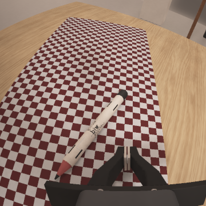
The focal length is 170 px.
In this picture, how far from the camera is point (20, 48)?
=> 287 millimeters
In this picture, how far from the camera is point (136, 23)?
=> 448 millimeters
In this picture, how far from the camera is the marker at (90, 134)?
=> 171 millimeters
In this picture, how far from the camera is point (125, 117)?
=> 206 millimeters
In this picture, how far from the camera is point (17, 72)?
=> 241 millimeters
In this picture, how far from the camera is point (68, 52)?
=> 291 millimeters
